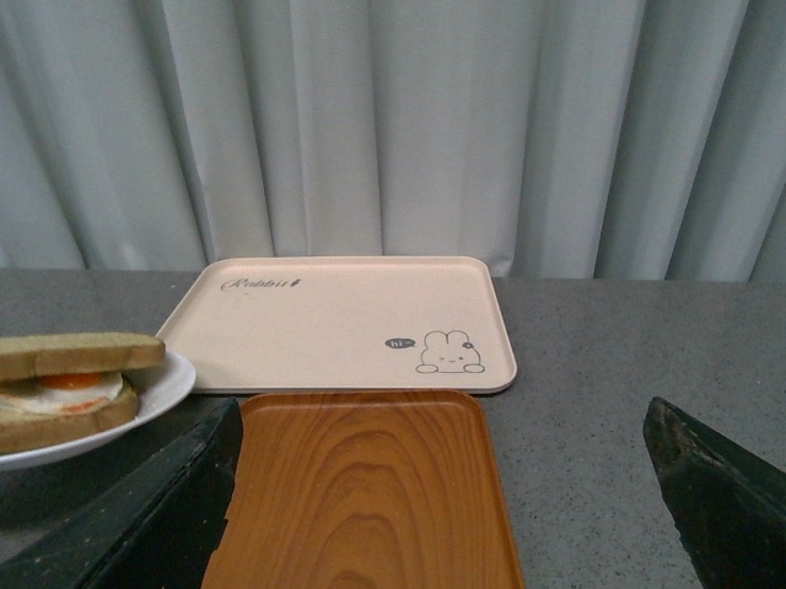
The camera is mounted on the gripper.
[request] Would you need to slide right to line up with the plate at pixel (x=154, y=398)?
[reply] nope
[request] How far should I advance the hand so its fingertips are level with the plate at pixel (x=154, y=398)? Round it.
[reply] 24 centimetres
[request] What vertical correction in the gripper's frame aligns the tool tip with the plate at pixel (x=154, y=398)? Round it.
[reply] down: 21 centimetres
